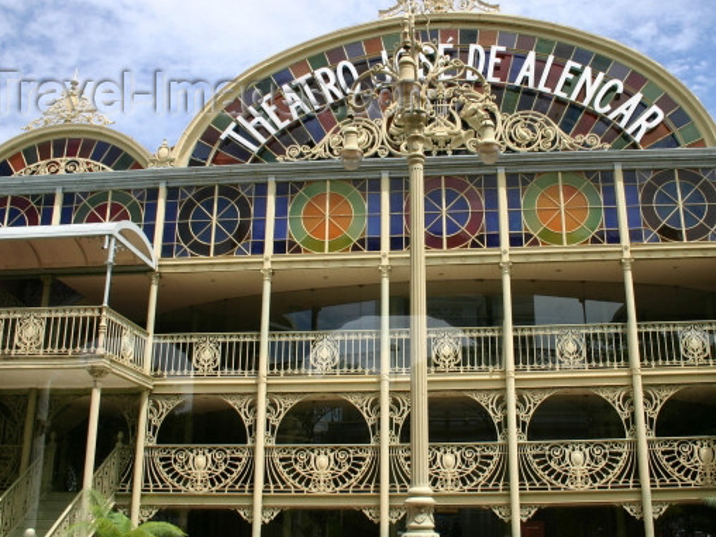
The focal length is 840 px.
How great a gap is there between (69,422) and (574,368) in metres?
12.3

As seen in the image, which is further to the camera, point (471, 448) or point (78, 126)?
point (78, 126)

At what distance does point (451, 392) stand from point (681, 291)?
6.77 meters

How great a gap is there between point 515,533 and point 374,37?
12.2 metres

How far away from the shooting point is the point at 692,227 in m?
18.8

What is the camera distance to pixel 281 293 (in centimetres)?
2137

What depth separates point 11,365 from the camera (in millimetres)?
17594

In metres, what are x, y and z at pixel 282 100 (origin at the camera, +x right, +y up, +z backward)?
(-1.85, 4.13, -20.97)

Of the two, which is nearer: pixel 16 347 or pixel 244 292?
pixel 16 347

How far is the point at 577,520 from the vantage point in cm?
1909

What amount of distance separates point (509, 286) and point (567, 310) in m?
2.72

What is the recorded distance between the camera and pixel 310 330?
68.3 ft

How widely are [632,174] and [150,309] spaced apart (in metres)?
11.5

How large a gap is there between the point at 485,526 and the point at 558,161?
8.48 m

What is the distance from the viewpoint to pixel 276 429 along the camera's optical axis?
61.6 ft

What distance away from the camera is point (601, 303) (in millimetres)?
20361

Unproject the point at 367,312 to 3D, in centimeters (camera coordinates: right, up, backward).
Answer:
(23, -107, -2077)

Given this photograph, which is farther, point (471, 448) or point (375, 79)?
point (375, 79)

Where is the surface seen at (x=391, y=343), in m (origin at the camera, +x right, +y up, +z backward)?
(0.74, -1.67, -18.86)

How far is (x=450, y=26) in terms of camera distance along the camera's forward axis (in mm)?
21034

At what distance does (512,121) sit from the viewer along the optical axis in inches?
779
